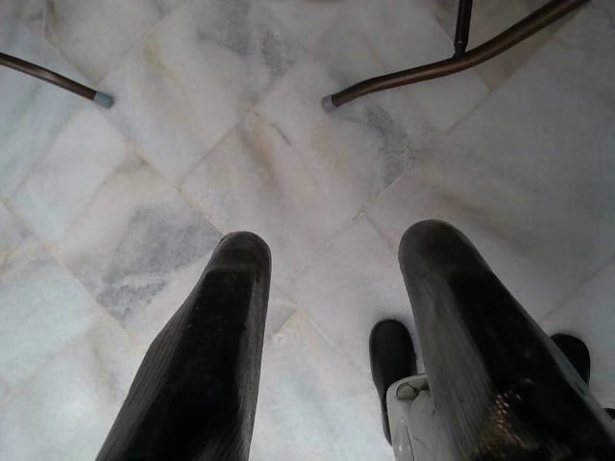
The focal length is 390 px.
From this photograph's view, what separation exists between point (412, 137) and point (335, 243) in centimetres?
22.2

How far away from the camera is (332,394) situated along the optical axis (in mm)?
631

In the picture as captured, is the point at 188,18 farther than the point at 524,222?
Yes

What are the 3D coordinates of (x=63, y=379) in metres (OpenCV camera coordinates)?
(-0.437, 0.265, 0.688)

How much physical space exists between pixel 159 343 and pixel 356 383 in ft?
2.003

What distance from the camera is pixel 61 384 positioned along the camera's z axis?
0.687 meters

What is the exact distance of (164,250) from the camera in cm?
69.1

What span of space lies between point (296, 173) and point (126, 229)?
32.4 centimetres

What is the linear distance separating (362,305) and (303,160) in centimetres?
26.7

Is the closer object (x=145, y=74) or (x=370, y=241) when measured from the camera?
(x=370, y=241)

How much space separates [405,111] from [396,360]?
409 mm

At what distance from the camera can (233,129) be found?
27.79 inches

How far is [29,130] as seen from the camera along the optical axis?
761 mm

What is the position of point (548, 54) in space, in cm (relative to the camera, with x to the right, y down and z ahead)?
(39.9, -29.6, 65.6)

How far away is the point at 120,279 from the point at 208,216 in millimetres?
194

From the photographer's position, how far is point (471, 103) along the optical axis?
2.164 ft

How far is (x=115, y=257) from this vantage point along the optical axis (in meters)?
0.701

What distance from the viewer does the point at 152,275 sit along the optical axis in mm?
689

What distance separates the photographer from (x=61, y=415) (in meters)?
0.681

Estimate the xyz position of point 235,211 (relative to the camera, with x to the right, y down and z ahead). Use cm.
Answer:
(-13.1, -3.2, 68.5)

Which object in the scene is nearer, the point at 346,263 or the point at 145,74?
the point at 346,263
